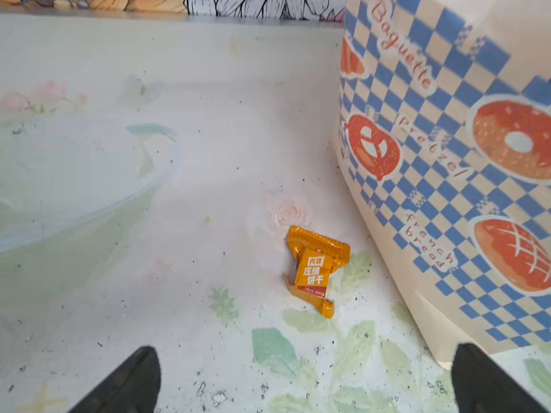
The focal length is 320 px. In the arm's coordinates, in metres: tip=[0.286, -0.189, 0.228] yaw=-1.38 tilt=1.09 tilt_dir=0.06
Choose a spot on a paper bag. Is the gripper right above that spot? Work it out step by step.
Paper bag: pixel (506, 213)
Spot straight below the gripper: (242, 403)
Gap right in the image ≈ 0.128 m
Gap up in the image ≈ 0.081 m
Image right, in the arm's axes = (cos(yaw), sin(yaw)) = (cos(-1.38), sin(-1.38)) = (0.190, -0.982)
Image up, in the arm's axes = (-sin(yaw), cos(yaw)) = (0.982, 0.190)
Move = gap right × image right + gap up × image up = 0.128 × (0.190, -0.982) + 0.081 × (0.982, 0.190) = (0.104, -0.110) m
Goal = tip + move = (0.286, -0.189) + (0.104, -0.110) = (0.390, -0.299) m
Length of the move = √(0.104² + (-0.110)²) = 0.151 m
Lined up (within 0.02 m)? 0.151 ≥ 0.02, so no
